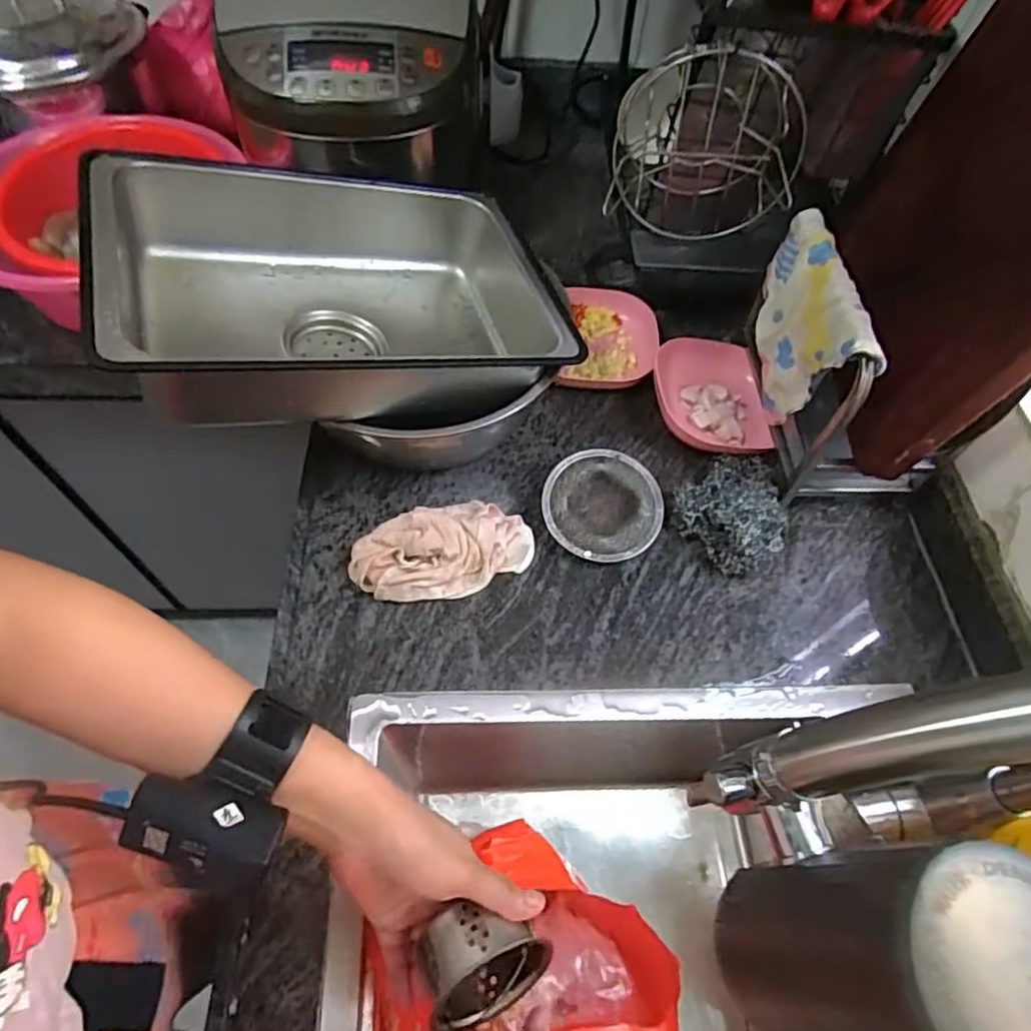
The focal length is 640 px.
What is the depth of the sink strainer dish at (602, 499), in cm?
58.8
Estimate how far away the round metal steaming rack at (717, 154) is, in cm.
55.8
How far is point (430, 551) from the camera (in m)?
0.536
